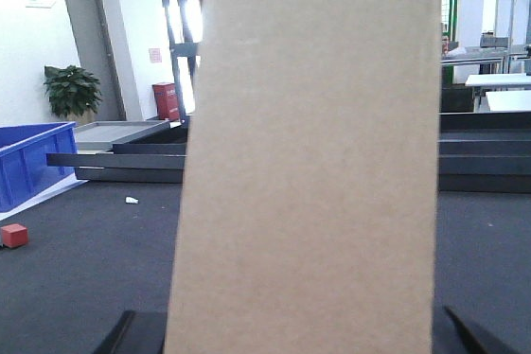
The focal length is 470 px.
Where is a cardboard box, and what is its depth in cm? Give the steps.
Pixel: (307, 237)
Endpoints: (179, 222), (434, 231)
Size in the image = √((434 − 179)² + (231 − 222)²) = 255 px
True size ≈ 4.7 cm
Distance = focal length × true size ÷ size in the image = 470 × 4.7 ÷ 255 = 8.7 cm
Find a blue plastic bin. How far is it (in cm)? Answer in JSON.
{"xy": [22, 161], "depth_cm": 121.1}
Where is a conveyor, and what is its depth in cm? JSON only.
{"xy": [65, 283], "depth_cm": 78.7}
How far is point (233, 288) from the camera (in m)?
0.086
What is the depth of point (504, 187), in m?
0.961
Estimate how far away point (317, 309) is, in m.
0.084
